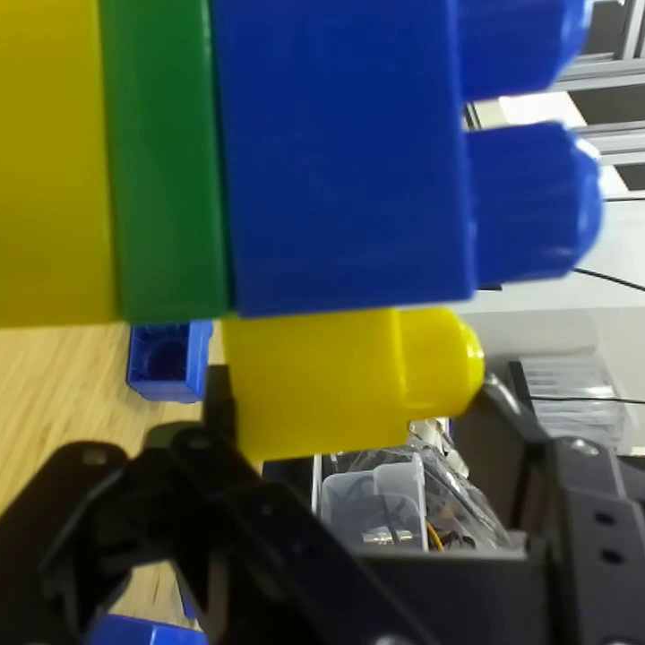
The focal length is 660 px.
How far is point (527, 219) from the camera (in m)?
0.109
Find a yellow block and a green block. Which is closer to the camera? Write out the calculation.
Yellow block: at (317, 385), depth ≈ 14.1 cm
Green block: at (165, 161), depth ≈ 11.4 cm
Comparison: 11.4 < 14.1
Closer to the camera: green block
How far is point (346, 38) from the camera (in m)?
0.106
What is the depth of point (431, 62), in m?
0.104
